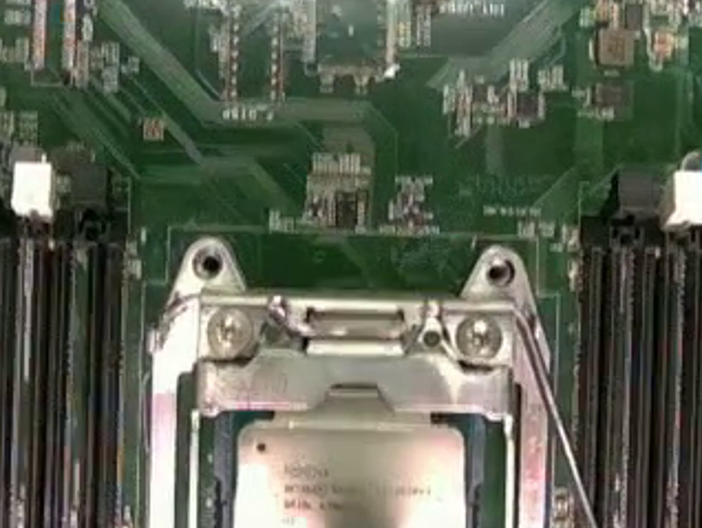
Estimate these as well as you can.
Is the camera more than 25 cm away from the cpu cover at (352,334)? no
Tell me the distance from the camera to pixel (56,29). Report lengths in cm. No need to be exact. 16 cm
What's the camera depth reading for pixel (506,188) (cm)? No need to be exact. 17 cm
